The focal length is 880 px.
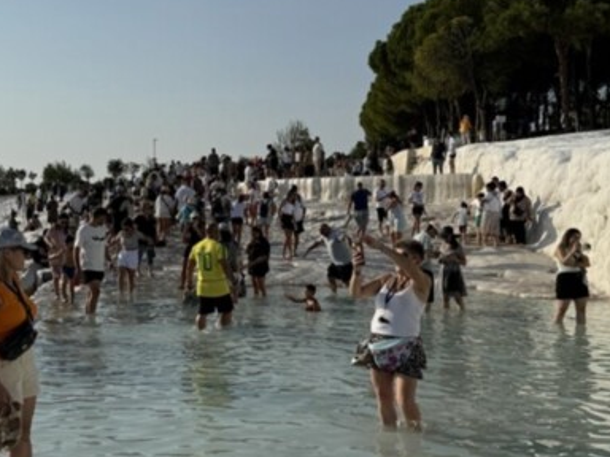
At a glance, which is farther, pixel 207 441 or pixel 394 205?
pixel 394 205

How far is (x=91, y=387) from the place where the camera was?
849cm

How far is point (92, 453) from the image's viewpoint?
6.16 meters

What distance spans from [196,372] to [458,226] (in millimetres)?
14989

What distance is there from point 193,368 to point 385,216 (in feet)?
50.4

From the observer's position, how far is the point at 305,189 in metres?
33.0

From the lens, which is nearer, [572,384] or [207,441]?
[207,441]

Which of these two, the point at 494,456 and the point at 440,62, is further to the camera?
the point at 440,62

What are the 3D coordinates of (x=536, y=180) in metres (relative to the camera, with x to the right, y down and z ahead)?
(6.41, -1.34, 25.08)

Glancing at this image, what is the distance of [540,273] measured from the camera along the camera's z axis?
64.0ft

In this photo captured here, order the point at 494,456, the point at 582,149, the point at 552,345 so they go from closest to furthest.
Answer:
1. the point at 494,456
2. the point at 552,345
3. the point at 582,149

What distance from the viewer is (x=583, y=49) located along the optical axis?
4358 cm

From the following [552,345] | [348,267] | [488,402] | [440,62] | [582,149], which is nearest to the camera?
[488,402]

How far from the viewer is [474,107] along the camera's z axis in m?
55.6

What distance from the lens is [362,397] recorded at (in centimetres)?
812

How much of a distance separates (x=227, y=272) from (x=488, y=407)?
5640 millimetres

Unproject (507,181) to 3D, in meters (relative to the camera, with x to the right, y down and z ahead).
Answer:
(5.98, -1.38, 26.61)

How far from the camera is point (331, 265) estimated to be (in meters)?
15.3

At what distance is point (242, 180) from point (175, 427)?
3109 centimetres

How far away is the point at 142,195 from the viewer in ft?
99.1

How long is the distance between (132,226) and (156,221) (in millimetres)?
8340

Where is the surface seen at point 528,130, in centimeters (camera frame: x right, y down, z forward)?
(1304, -572, 5284)

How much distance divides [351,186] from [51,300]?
55.0ft
